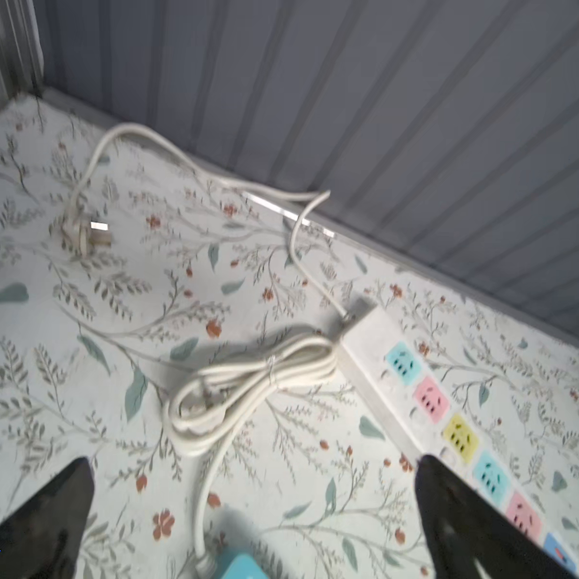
(1) How close are the fingertips to the white power strip @ (389, 372), distance-wise? In mm, please.
Solution: 276
